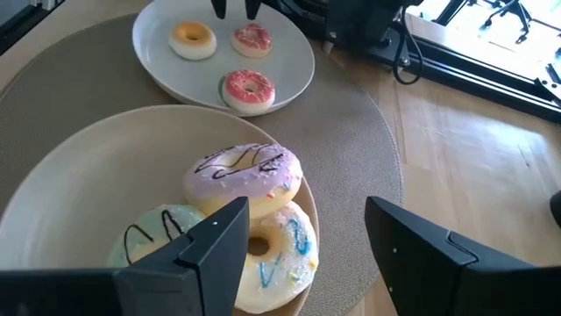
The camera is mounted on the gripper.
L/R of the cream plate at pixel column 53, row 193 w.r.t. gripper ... Left
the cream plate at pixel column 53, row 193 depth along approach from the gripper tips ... 7 cm
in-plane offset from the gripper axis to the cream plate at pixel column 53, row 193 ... Left by 17 cm; down by 3 cm
